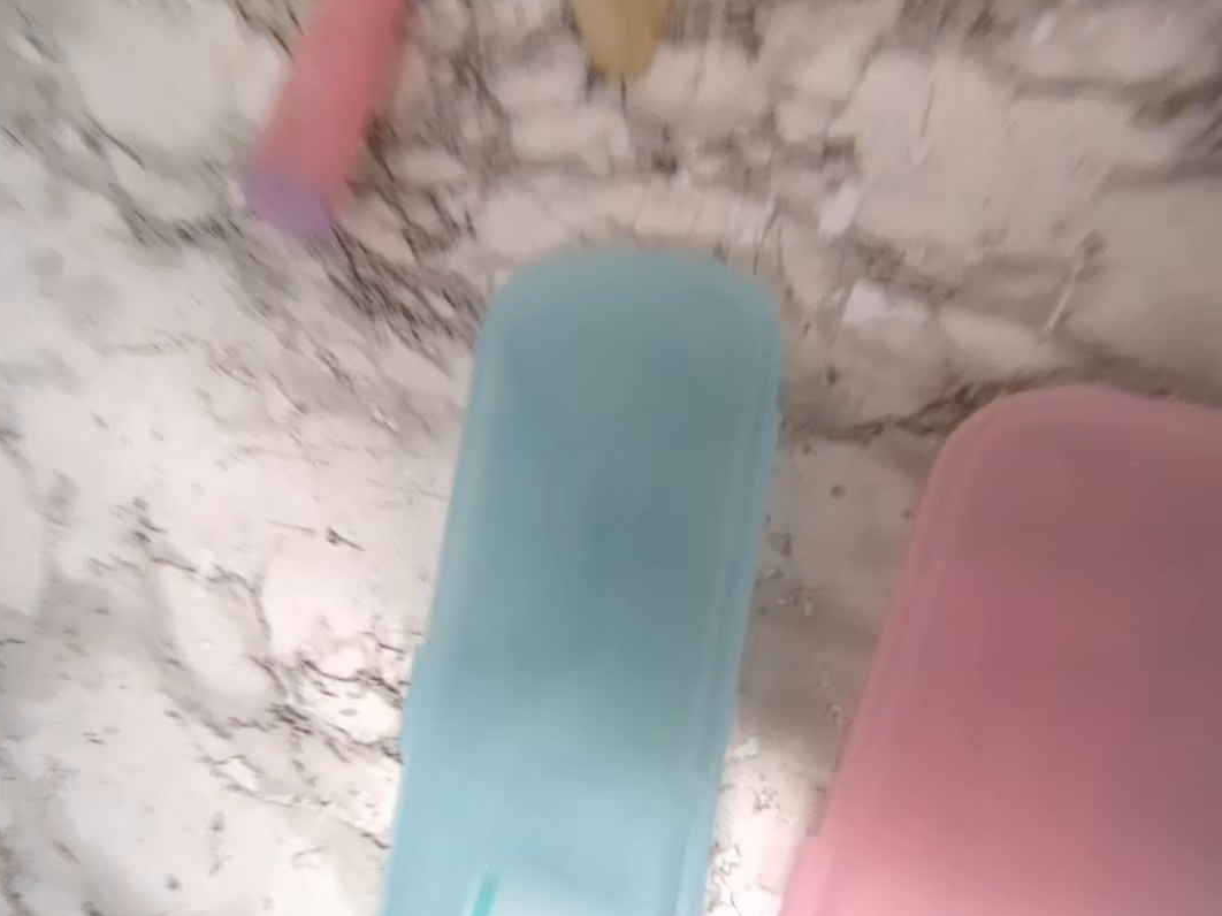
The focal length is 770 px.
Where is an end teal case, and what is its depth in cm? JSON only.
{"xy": [595, 603], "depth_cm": 19.6}
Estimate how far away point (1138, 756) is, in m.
0.15
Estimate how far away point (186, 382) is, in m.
0.25
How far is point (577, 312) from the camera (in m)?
0.20
